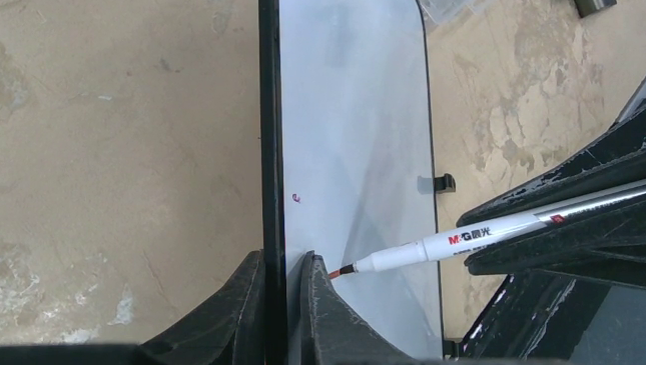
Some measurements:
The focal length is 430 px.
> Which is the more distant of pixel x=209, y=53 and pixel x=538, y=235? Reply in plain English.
When pixel x=209, y=53 and pixel x=538, y=235 are compared by camera distance, the farther is pixel x=209, y=53.
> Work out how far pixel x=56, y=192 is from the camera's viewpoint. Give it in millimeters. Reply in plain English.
Looking through the camera, pixel x=56, y=192 is about 301mm away.
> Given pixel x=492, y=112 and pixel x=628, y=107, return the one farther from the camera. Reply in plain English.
Depth comparison of pixel x=492, y=112 and pixel x=628, y=107: the farther is pixel x=628, y=107.
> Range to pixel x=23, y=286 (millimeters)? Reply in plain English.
Seen from the camera, pixel x=23, y=286 lies at a depth of 286mm.
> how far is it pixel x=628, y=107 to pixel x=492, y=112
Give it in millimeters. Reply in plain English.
The distance of pixel x=628, y=107 from pixel x=492, y=112 is about 226mm.
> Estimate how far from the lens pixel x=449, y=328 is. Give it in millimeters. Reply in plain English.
By my estimate, pixel x=449, y=328 is 417mm from the camera.
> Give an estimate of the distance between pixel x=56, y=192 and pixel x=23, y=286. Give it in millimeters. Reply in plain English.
Pixel x=23, y=286 lies at a distance from pixel x=56, y=192 of about 68mm.
